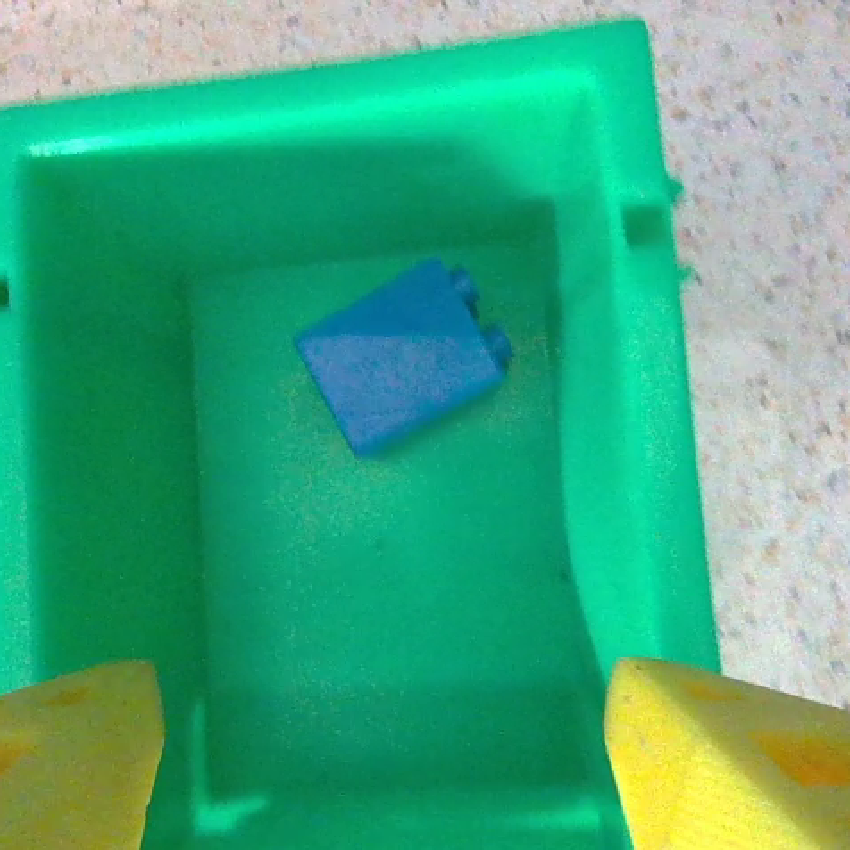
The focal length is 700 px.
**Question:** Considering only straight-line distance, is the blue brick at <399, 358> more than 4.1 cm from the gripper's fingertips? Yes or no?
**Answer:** yes

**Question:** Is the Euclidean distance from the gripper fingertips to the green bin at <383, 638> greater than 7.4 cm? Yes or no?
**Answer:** yes

